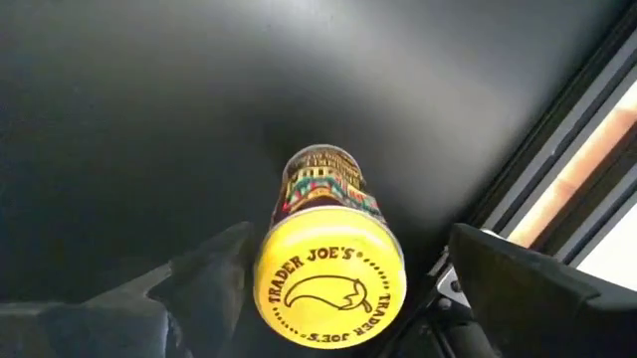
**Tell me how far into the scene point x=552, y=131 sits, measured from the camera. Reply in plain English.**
From the viewpoint of this photo, point x=552, y=131 is 19.2 centimetres away.

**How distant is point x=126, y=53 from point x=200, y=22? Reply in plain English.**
The estimated distance from point x=126, y=53 to point x=200, y=22 is 4.6 centimetres.

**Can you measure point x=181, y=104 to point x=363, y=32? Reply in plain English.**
The distance from point x=181, y=104 to point x=363, y=32 is 11.3 centimetres.

